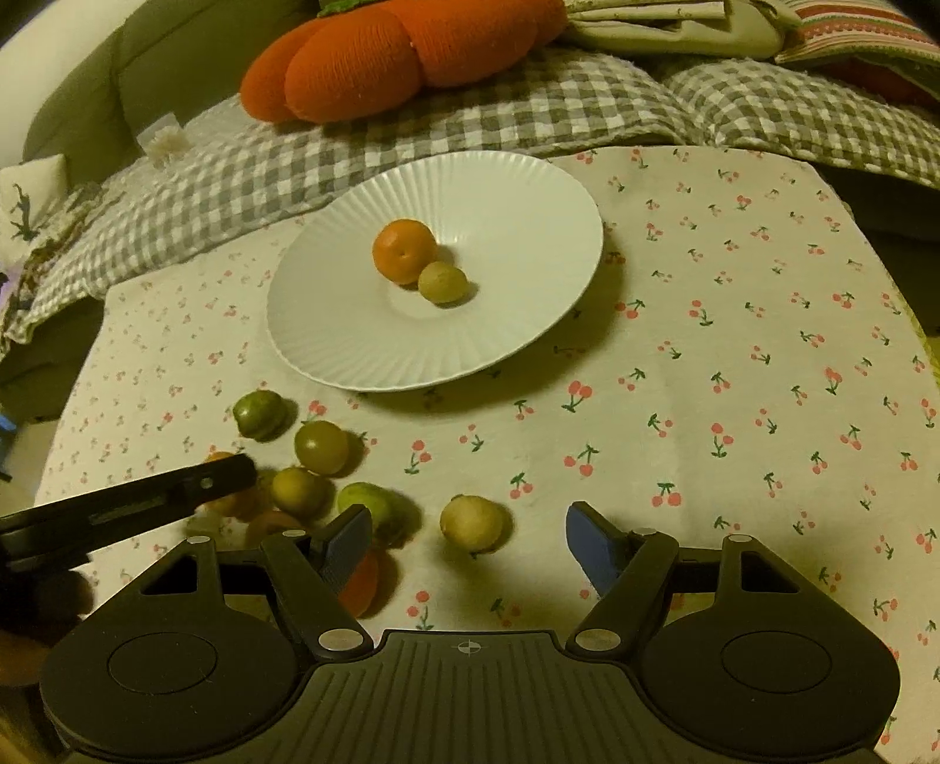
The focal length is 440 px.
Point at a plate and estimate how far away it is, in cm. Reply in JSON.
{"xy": [353, 353], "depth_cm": 23.8}
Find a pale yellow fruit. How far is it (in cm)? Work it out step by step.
Pixel: (473, 523)
Opposite edges: (443, 508), (499, 536)
Size in the image = √((499 − 443)² + (536 − 508)²) = 63 px
Physical size ≈ 2.7 cm
Depth = focal length × physical size ÷ size in the image = 440 × 2.7 ÷ 63 = 18.9 cm
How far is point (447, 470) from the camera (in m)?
0.22
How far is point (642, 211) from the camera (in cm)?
28.3
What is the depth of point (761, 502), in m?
0.17
